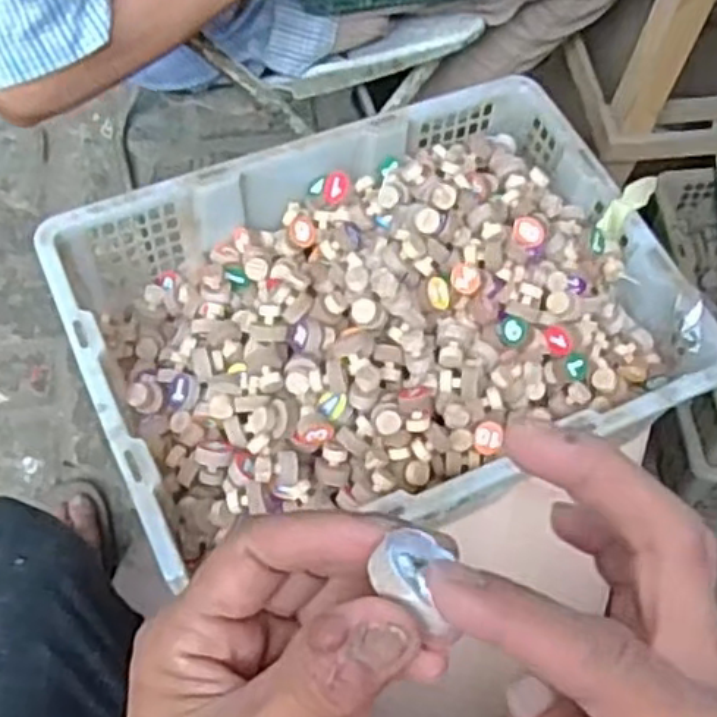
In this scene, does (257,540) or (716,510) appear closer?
(257,540)

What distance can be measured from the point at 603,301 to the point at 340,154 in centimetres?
26.3

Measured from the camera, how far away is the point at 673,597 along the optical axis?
0.757 ft

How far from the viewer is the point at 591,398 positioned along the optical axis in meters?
0.736

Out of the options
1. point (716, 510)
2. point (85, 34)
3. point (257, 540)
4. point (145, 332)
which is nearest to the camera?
point (257, 540)

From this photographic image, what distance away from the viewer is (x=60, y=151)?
1.368 metres

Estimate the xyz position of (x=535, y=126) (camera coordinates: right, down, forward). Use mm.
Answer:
(165, -215, 850)

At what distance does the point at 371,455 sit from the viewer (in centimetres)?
70.6

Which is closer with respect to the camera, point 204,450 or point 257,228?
point 204,450

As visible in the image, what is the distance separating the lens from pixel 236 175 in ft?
2.556

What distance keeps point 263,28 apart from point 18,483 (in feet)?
2.051

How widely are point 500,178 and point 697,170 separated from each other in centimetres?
42.3

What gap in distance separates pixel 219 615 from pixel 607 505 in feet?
0.352

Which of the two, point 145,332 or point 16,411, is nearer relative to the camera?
point 145,332

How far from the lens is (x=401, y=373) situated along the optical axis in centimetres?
72.0

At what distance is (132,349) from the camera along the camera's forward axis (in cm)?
79.6

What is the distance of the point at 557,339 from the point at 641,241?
130 millimetres

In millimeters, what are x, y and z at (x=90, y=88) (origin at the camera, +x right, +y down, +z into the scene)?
(-199, -200, 684)

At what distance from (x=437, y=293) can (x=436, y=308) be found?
0.012 meters

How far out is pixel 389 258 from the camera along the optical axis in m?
0.719

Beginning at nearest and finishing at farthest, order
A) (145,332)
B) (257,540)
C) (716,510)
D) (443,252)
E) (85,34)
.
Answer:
1. (257,540)
2. (85,34)
3. (443,252)
4. (145,332)
5. (716,510)

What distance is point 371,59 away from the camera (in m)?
0.931

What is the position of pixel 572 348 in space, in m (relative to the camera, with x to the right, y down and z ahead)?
(0.170, -0.008, 0.720)
